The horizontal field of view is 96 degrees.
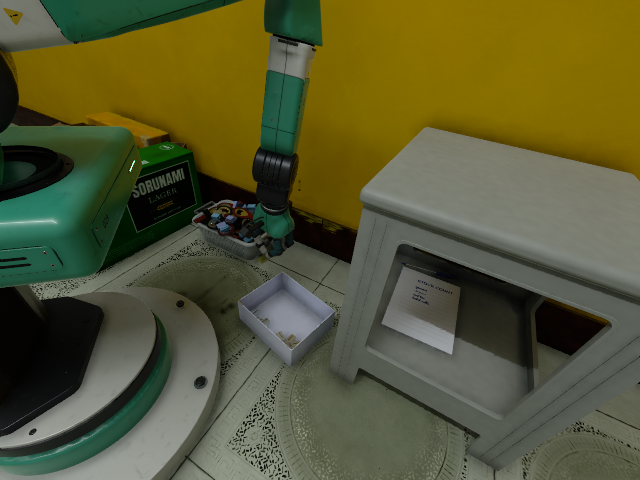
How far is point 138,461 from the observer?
1.523ft

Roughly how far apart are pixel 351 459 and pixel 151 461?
340mm

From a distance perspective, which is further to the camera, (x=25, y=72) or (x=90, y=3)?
(x=25, y=72)

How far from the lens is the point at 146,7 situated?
29.2 cm

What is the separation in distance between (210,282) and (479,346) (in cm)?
70.1

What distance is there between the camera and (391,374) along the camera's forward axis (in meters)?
0.546

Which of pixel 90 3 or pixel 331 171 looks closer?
pixel 90 3

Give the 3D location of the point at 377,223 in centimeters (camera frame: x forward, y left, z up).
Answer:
(39.0, -7.8, 2.2)

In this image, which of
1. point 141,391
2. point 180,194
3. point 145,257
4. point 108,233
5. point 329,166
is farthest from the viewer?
point 180,194

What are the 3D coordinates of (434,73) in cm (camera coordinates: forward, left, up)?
(58.4, -23.3, 33.8)

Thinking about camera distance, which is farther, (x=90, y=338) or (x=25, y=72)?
(x=25, y=72)

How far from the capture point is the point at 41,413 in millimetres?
422

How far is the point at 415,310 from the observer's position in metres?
0.656

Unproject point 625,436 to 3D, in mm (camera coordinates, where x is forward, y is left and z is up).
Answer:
(604, -642, -413)

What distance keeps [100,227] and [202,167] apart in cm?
82.1

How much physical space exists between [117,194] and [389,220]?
35.7 centimetres

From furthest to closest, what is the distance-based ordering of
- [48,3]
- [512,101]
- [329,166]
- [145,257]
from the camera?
[145,257]
[329,166]
[512,101]
[48,3]

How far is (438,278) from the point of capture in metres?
0.759

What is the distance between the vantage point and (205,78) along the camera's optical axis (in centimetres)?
85.9

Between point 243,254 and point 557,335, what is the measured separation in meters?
0.891

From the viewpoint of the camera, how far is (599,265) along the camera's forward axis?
0.933 feet

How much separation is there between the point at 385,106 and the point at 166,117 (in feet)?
2.618

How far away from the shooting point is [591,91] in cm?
49.2
